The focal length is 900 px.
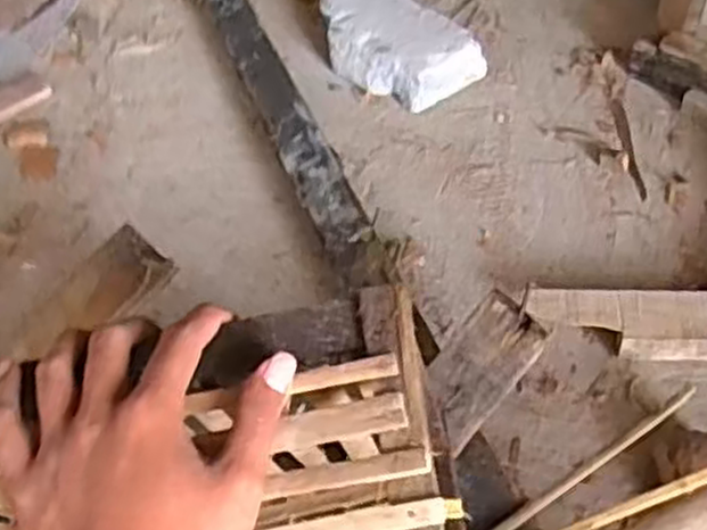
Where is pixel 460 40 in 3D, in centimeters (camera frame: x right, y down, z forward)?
(12.9, -27.0, 107.5)

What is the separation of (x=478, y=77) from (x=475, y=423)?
520mm

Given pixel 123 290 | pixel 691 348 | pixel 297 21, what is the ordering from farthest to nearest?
pixel 297 21 → pixel 691 348 → pixel 123 290

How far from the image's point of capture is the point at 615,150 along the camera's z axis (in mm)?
1022

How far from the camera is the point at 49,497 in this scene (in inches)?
15.48

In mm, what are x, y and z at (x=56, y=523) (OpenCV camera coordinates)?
(-126, 109, 389)

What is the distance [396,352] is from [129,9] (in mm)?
944

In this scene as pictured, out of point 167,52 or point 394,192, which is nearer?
point 394,192

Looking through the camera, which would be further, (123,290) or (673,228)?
(673,228)

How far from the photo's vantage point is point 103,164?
3.523ft

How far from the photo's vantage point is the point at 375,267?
35.03 inches

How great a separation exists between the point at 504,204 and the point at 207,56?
0.436 m

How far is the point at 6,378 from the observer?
445mm

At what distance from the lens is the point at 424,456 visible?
416 mm

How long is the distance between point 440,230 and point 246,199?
8.56 inches

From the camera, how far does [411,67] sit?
104.6 centimetres

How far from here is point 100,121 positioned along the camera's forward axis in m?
1.113

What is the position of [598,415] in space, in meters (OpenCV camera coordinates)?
(0.227, 0.140, 0.836)

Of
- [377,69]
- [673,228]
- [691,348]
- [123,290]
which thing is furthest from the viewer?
[377,69]

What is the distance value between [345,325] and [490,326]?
0.335m

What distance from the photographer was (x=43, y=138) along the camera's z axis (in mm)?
1102

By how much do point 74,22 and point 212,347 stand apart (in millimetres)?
897

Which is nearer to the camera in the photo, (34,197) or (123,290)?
(123,290)
